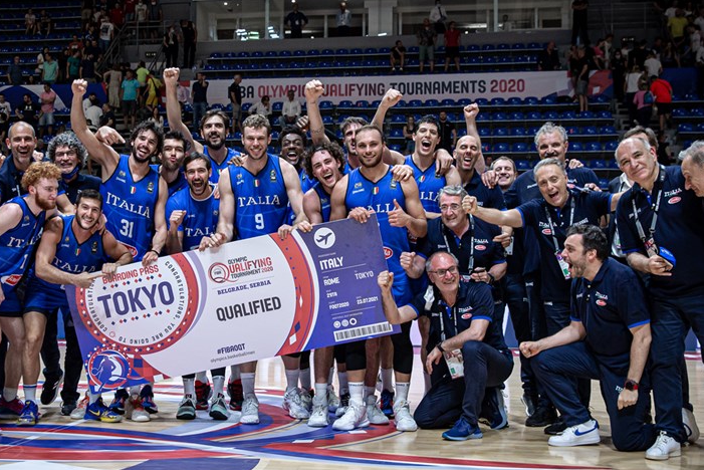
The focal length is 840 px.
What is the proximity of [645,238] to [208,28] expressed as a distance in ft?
66.7

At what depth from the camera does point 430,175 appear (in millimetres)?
7036

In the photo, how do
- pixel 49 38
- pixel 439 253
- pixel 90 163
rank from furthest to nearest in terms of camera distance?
pixel 49 38
pixel 90 163
pixel 439 253

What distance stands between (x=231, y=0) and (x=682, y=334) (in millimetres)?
20401

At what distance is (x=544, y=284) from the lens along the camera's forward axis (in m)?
6.47

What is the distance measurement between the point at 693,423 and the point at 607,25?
17.9 meters

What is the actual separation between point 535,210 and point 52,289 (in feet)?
12.6

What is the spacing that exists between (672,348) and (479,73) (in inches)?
595

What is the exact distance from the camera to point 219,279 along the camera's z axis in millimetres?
6378

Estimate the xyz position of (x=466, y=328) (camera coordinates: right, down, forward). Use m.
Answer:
(0.85, 0.70, 6.27)

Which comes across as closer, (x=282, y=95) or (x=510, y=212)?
(x=510, y=212)

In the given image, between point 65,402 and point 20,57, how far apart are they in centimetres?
1904

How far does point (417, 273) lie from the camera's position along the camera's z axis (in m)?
6.44

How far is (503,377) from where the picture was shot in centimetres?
626

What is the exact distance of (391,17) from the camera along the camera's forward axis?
23.6m

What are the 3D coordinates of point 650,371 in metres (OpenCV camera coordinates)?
(1.99, 0.91, 5.66)

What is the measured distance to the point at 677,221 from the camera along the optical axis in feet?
18.2

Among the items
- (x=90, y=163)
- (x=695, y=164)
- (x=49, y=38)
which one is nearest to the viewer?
(x=695, y=164)

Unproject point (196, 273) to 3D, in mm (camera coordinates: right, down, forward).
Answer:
(-1200, 298, 6394)

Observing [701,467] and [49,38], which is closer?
[701,467]

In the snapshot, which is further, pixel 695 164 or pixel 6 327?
pixel 6 327

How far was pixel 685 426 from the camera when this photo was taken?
595cm

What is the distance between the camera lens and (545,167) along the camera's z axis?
6.37 metres
